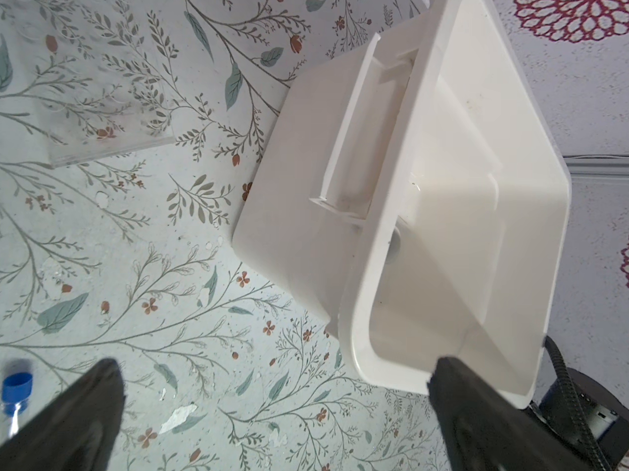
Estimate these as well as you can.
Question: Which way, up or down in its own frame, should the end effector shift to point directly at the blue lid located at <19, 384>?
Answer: Move the gripper down.

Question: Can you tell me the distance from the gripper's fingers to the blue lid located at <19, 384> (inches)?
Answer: Distance is 8.3 in.

